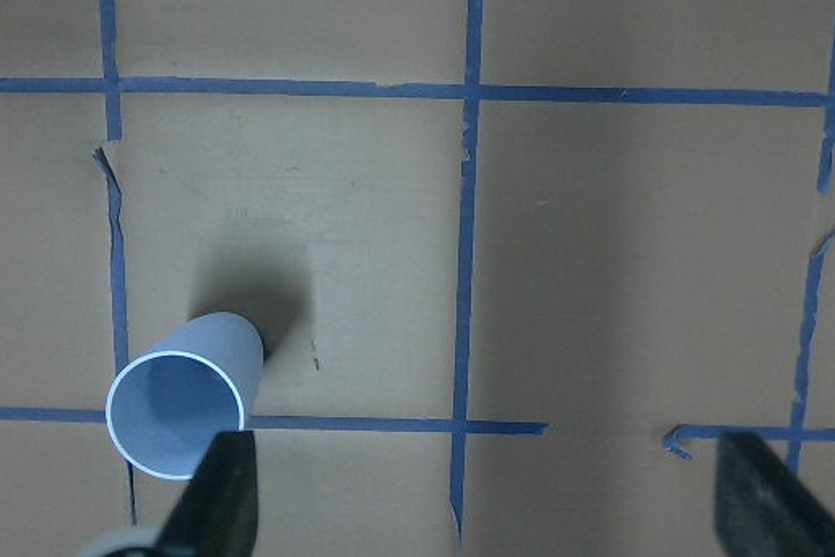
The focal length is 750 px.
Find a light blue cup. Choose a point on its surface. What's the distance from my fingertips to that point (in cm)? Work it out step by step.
Where the fingertips would meet: at (480, 449), depth: about 16.0 cm
Light blue cup: at (187, 392), depth: about 50.9 cm
Ahead = object depth - fingertip depth = 50.9 - 16.0 = 34.9 cm
Right of the fingertips: about -17.0 cm
Down from the fingertips: about 8.6 cm
Distance = sqrt(ahead^2 + right^2 + down^2) = sqrt(34.9^2 + (-17.0)^2 + 8.6^2) = 39.8 cm
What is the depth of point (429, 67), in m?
0.501
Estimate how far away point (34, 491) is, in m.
0.554
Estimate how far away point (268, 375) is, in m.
0.538
